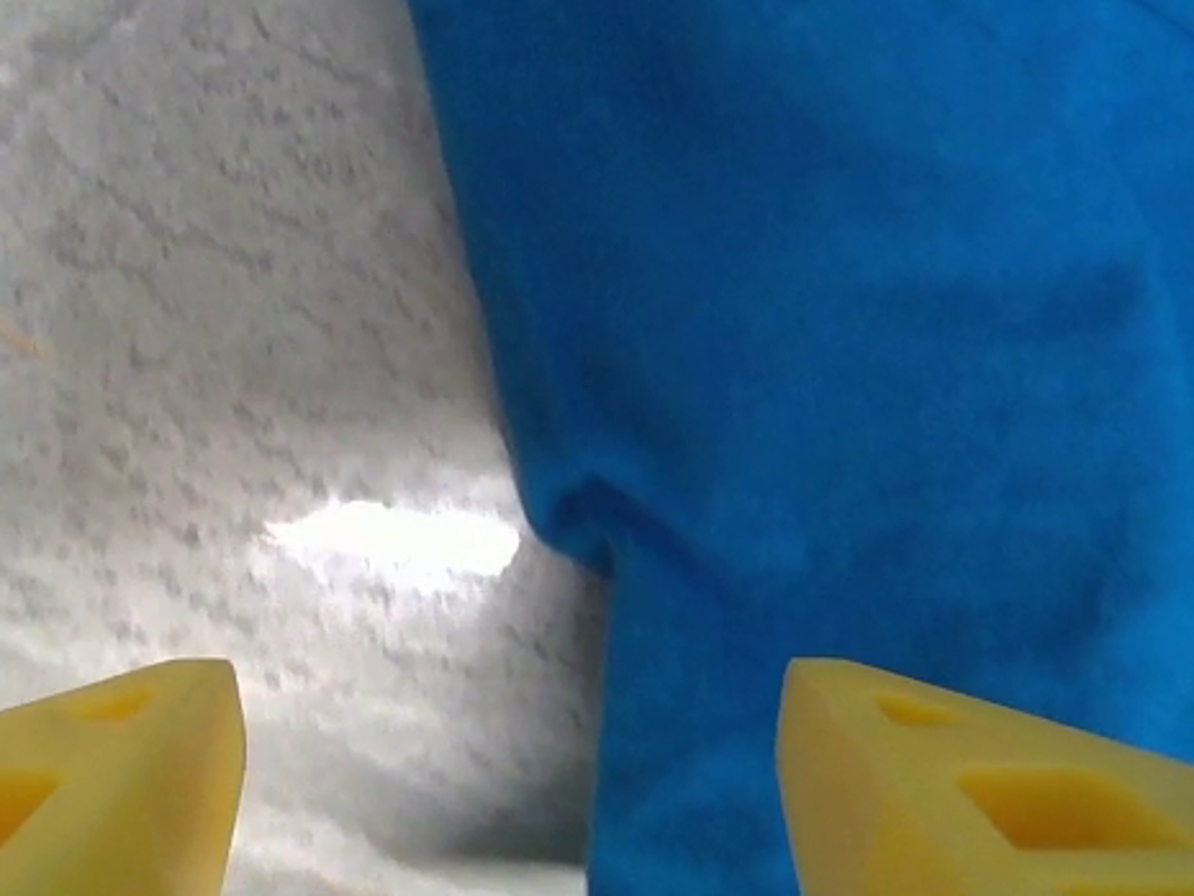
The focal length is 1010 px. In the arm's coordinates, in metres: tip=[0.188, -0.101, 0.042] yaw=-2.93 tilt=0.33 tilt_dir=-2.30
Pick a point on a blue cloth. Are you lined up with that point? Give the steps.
Blue cloth: pixel (869, 55)
Going straight down, the gripper lands at: (442, 565)
Gap right in the image ≈ 0.048 m
Gap up in the image ≈ 0.059 m
Image right, in the arm's axes = (cos(yaw), sin(yaw)) = (cos(-2.93), sin(-2.93)) = (-0.978, -0.210)
Image up, in the arm's axes = (-sin(yaw), cos(yaw)) = (0.210, -0.978)
Move = gap right × image right + gap up × image up = 0.048 × (-0.978, -0.210) + 0.059 × (0.210, -0.978) = (-0.035, -0.068) m
Target = tip + move = (0.188, -0.101) + (-0.035, -0.068) = (0.153, -0.169) m
Distance to move = √((-0.035)² + (-0.068)²) = 0.076 m
Lined up (within 0.02 m)? 0.076 ≥ 0.02, so no
